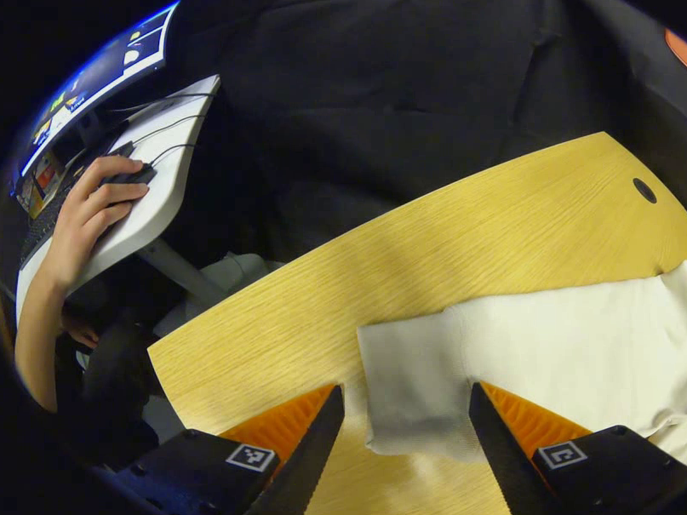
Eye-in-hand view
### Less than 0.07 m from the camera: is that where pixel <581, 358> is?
no

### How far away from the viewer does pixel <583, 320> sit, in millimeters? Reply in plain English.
Pixel <583, 320> is at a depth of 138 mm.

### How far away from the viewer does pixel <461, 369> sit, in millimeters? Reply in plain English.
Pixel <461, 369> sits 141 mm from the camera.

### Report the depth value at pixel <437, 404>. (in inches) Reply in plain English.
From the viewpoint of this photo, pixel <437, 404> is 5.2 in away.

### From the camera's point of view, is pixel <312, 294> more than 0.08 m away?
yes

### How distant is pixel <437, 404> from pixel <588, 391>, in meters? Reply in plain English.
The distance separating pixel <588, 391> and pixel <437, 404> is roughly 0.117 m.

